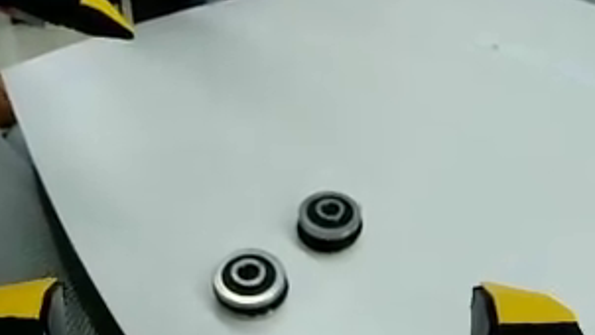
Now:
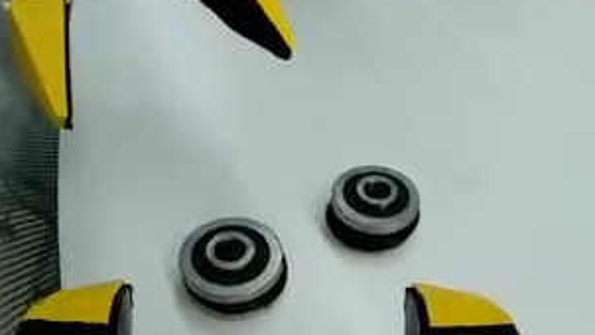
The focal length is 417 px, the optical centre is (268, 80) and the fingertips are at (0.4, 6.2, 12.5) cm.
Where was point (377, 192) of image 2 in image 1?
[330, 210]
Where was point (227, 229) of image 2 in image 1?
[241, 258]
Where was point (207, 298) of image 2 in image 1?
[237, 306]
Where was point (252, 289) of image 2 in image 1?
[270, 295]
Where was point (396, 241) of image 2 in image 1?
[350, 242]
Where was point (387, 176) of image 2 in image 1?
[335, 198]
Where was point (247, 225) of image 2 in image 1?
[252, 253]
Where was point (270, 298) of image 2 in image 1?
[281, 299]
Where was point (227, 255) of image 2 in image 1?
[247, 275]
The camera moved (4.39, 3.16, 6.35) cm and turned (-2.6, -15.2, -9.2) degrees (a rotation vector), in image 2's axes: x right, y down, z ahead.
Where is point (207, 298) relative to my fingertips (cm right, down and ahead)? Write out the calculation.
In image 1: (237, 306)
Lens distortion: large, but it has little effect on this depth
Without the rotation = (237, 306) rotated by (2.6, 15.2, 9.2) degrees = (314, 284)
Disparity in x = 314 − 207 = 107 px
Pixels from centre = 314 − 268 = 46 px
Depth = (focal length × move right − pixels from centre × move ahead) ÷ disparity = (417 × 4.39 − 46 × 6.35) ÷ 107 = (1830.63 − 292.1) ÷ 107 = 1538.53 ÷ 107 = 14.4 cm
Right of the camera ≈ -2.3 cm
Down from the camera ≈ 8.4 cm
Offset = (right, down, depth) − fingertips = (-2.3, 8.4, 14.4) − (0.4, 6.2, 12.5) = (-2.7, 2.2, 1.9) cm
Would closing now pinch that exact spot? no
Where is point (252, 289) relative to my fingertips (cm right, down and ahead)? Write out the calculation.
In image 1: (270, 295)
Lens distortion: large, but it has little effect on this depth
Without the rotation = (270, 295) rotated by (2.6, 15.2, 9.2) degrees = (348, 283)
Disparity in x = 348 − 252 = 96 px
Pixels from centre = 348 − 268 = 80 px
Depth = (focal length × move right − pixels from centre × move ahead) ÷ disparity = (417 × 4.39 − 80 × 6.35) ÷ 96 = (1830.63 − 508) ÷ 96 = 1322.63 ÷ 96 = 13.8 cm
Right of the camera ≈ -0.6 cm
Down from the camera ≈ 7.6 cm
Offset = (right, down, depth) − fingertips = (-0.6, 7.6, 13.8) − (0.4, 6.2, 12.5) = (-1.0, 1.4, 1.3) cm
Would closing now pinch that exact spot? maybe
